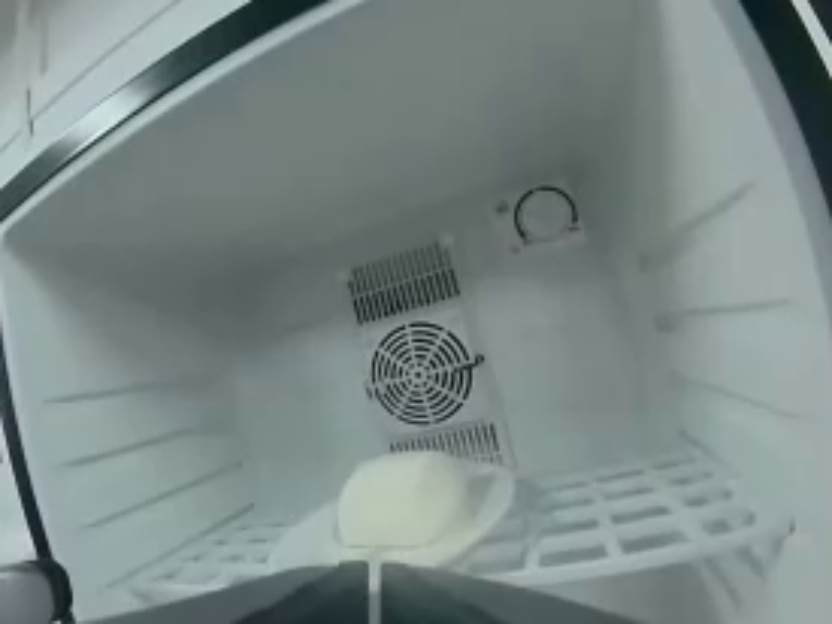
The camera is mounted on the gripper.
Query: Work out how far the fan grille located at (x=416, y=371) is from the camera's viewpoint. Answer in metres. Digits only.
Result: 0.346
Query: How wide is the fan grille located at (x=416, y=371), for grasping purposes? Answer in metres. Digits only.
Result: 0.077
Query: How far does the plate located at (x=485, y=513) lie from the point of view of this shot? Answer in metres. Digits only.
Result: 0.218
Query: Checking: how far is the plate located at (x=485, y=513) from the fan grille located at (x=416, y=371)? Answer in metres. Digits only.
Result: 0.144
